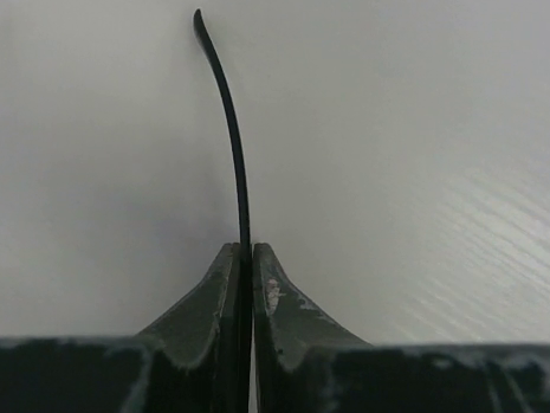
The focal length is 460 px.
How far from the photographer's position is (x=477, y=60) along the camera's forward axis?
14.2 centimetres

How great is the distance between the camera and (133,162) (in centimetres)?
15.4

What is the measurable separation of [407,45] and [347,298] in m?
0.081

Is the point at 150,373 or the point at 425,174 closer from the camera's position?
the point at 150,373

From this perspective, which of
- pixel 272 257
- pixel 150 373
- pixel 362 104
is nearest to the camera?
pixel 150 373

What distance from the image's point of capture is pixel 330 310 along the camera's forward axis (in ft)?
0.475

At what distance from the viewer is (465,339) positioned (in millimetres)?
140

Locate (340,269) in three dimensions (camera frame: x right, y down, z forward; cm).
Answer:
(2.0, 1.9, 14.5)

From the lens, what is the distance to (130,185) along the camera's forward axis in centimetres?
15.4

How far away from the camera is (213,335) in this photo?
7.7 cm

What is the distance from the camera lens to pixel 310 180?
5.78 inches

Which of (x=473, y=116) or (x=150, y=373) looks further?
(x=473, y=116)

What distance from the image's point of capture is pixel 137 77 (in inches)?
6.11

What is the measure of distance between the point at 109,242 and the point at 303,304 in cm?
8.7

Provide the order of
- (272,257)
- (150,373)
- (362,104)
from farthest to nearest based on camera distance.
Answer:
(362,104) → (272,257) → (150,373)

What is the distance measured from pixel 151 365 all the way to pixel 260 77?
0.129 metres

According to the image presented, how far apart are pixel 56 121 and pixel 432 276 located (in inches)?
5.34

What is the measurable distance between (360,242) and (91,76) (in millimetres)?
108

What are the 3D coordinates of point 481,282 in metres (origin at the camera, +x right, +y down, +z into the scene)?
(0.061, 0.022, 0.140)

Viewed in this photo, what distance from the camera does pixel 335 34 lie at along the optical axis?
0.148 meters

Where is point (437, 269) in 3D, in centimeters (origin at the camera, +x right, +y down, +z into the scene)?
(4.9, 1.9, 14.2)

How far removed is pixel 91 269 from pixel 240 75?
0.083 meters

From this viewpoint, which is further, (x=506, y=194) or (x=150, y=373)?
(x=506, y=194)
